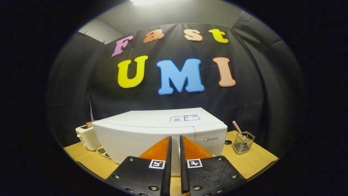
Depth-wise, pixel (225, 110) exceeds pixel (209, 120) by 39.1 centimetres.
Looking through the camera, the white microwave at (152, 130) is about 17.4 centimetres away.
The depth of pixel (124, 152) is 17.2 centimetres.
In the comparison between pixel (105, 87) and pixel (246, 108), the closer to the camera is pixel (246, 108).
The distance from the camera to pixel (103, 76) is 68.3 centimetres.
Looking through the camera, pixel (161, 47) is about 63.7 centimetres away.
